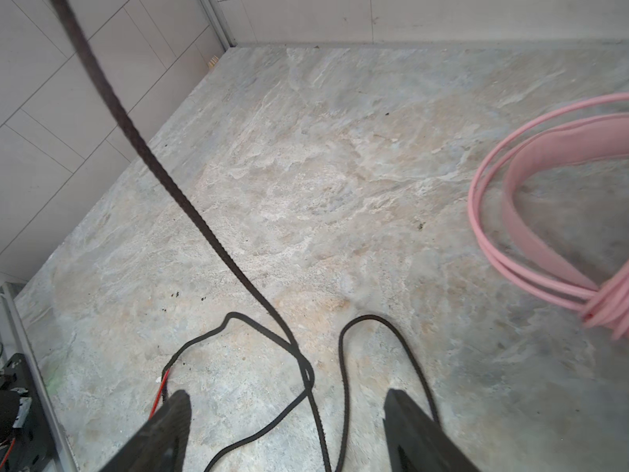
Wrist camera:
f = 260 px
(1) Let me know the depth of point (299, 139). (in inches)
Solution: Estimated at 16.9 inches.
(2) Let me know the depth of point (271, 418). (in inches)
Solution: Estimated at 9.7 inches.
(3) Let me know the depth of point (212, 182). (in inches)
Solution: Estimated at 17.4 inches.
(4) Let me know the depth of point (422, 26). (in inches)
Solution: Estimated at 18.3 inches.
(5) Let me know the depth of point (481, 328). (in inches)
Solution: Estimated at 9.6 inches.
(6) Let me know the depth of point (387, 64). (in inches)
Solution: Estimated at 17.8 inches.
